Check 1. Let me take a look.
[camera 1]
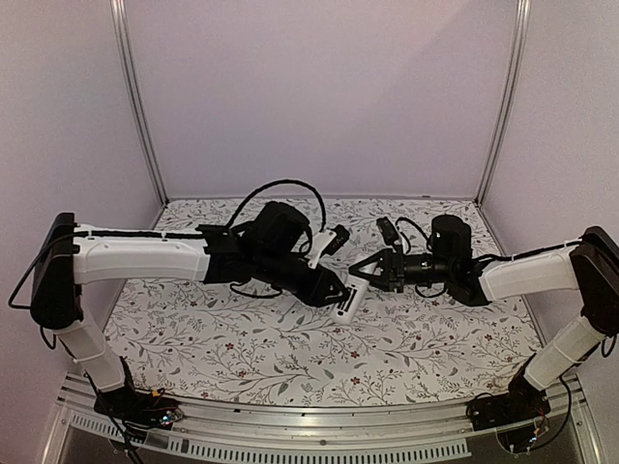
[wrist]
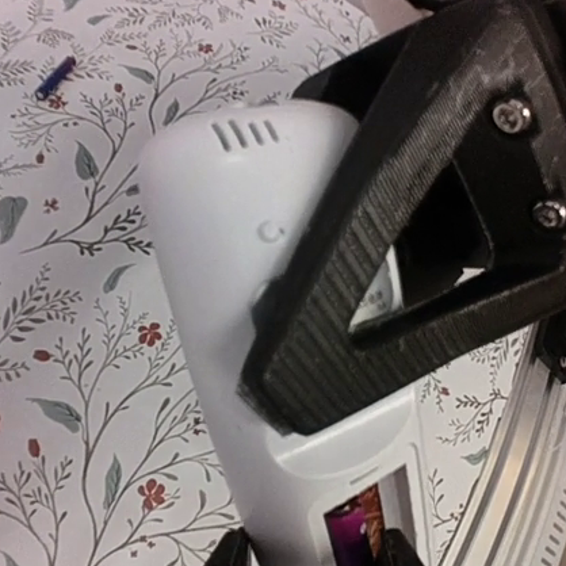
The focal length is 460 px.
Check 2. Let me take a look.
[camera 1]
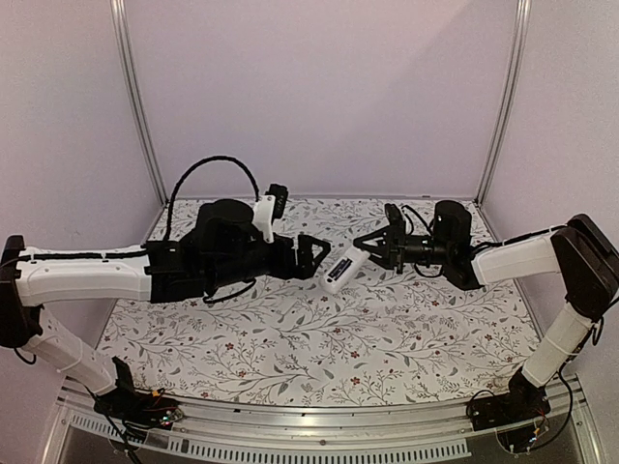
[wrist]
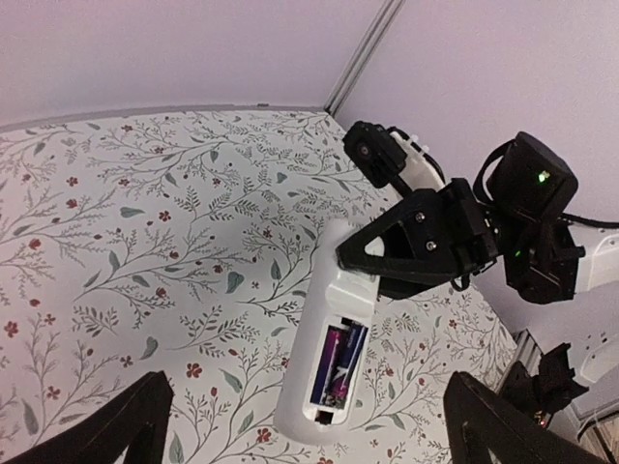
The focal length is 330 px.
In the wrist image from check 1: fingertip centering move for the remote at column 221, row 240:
1.4cm to the left, then 6.8cm up
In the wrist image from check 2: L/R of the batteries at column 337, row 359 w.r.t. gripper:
right
